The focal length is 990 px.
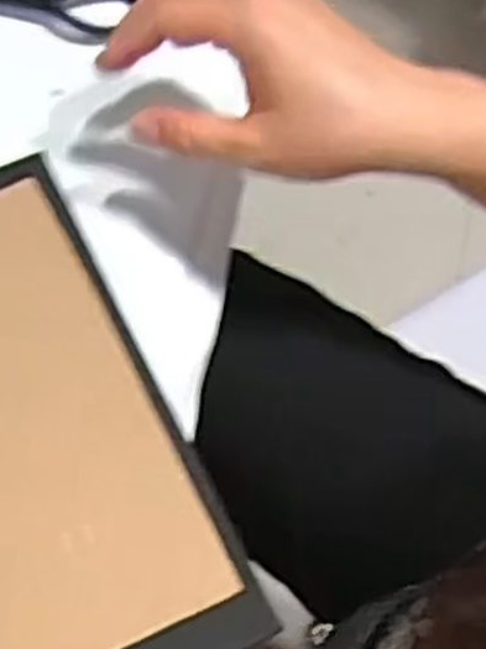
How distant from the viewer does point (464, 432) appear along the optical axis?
1.771 feet

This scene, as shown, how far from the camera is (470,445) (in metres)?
0.534

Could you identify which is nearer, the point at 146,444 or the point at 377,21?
the point at 146,444

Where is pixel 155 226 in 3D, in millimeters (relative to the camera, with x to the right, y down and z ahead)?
(-45, -49, 508)

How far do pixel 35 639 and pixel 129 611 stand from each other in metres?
0.041

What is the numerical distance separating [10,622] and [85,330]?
136 millimetres

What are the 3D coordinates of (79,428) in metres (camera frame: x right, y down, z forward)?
(-0.073, 0.046, 0.437)

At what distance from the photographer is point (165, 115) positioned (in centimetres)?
44.6

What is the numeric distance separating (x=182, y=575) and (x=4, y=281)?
0.163 m

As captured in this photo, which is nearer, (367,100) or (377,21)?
(367,100)

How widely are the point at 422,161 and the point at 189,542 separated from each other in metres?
0.192

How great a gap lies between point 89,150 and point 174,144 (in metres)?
0.084

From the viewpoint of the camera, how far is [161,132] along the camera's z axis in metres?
0.451

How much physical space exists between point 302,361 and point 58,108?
0.188 m

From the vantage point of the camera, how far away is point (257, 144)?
17.06 inches

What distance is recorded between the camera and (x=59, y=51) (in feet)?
1.831

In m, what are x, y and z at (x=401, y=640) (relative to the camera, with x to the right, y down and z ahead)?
(0.069, 0.139, 0.425)

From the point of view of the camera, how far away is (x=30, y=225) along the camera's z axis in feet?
1.574

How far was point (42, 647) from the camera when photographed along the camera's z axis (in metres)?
0.396

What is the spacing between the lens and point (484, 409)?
1.877 ft
